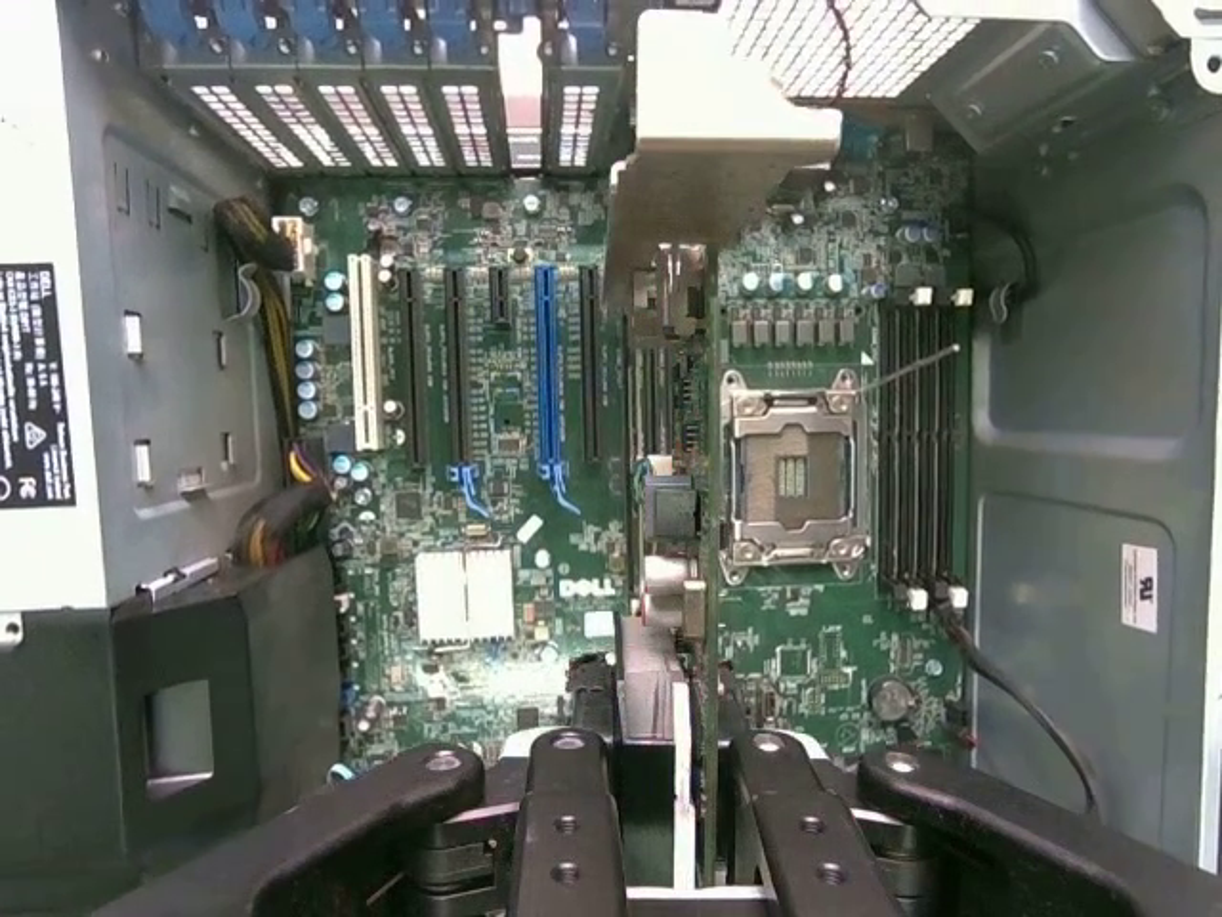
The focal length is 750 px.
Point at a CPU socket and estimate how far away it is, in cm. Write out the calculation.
Location: (795, 444)
Endpoints: (794, 393), (796, 565)
Span in the image = sqrt((796 - 794)^2 + (565 - 393)^2) = 172 px
True span ≈ 8.3 cm
Distance = focal length * true span / span in the image = 750 * 8.3 / 172 = 36.2 cm
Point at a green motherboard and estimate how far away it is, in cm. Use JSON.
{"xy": [493, 482], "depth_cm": 35.2}
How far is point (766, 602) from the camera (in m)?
0.369
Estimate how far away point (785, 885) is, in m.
0.074
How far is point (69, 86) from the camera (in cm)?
19.7
